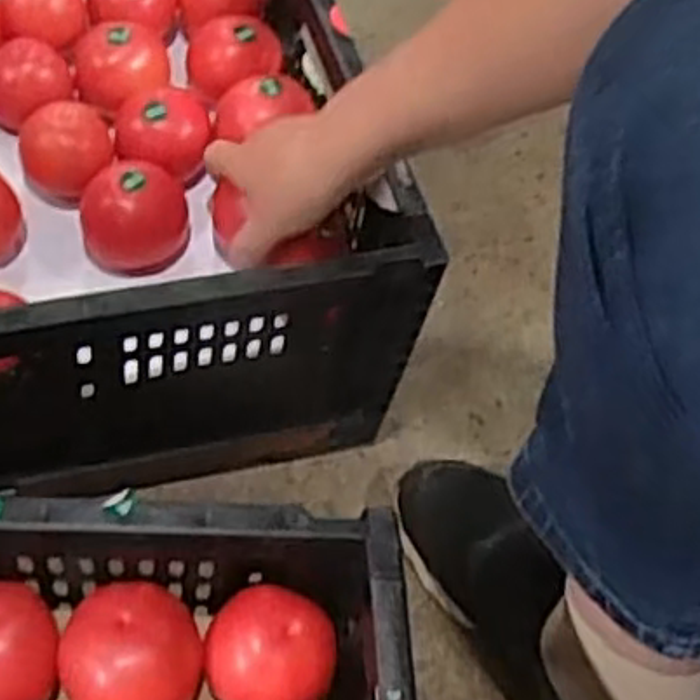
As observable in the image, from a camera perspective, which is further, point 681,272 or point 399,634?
point 399,634

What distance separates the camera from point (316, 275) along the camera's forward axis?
565 millimetres

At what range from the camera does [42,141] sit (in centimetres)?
67.5

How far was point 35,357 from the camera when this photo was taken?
558 millimetres

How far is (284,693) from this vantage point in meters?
0.504

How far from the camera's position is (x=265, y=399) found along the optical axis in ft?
2.268

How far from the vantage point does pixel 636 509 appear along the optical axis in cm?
43.9

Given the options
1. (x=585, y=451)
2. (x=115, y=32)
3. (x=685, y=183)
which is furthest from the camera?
(x=115, y=32)

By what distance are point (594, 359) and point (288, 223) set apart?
0.255 m

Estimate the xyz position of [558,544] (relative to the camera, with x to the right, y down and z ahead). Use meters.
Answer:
(0.100, 0.096, 0.546)

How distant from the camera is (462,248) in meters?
0.893

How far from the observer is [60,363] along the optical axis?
571mm

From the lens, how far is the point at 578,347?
15.56 inches

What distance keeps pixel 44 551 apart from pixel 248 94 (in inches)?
14.59

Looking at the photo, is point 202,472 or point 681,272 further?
point 202,472

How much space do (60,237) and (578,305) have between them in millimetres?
417

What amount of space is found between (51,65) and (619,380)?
1.644 ft

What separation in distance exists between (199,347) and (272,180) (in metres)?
0.108

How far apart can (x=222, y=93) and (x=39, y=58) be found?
0.436 feet

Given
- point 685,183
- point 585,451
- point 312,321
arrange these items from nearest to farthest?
point 685,183 < point 585,451 < point 312,321

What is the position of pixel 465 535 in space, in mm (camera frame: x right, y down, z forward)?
(70, 118, 693)

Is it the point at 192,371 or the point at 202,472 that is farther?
the point at 202,472

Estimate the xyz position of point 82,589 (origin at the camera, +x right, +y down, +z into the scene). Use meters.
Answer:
(-0.140, 0.125, 0.533)
